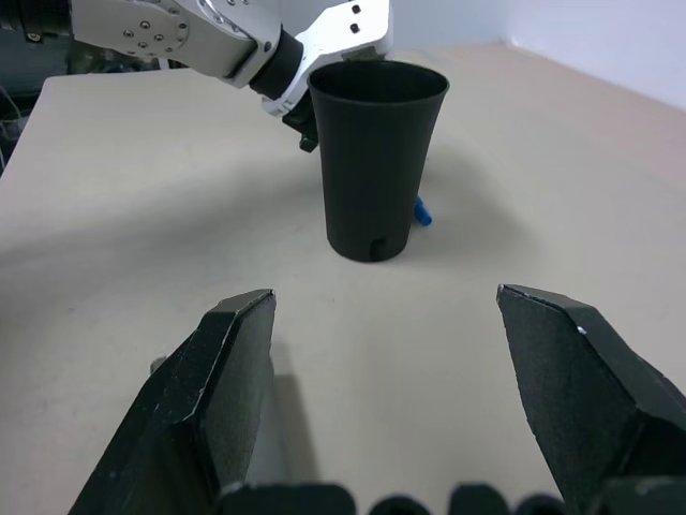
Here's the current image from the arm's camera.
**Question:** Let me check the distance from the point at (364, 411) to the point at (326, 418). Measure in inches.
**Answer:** About 0.7 inches.

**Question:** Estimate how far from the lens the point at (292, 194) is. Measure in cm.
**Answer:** About 35.7 centimetres.

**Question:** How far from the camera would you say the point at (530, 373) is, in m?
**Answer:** About 0.085 metres.

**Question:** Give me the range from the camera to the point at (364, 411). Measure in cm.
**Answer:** About 20.2 centimetres.

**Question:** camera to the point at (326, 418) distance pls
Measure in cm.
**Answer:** About 19.9 centimetres.

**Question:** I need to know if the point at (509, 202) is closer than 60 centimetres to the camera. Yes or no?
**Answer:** Yes.

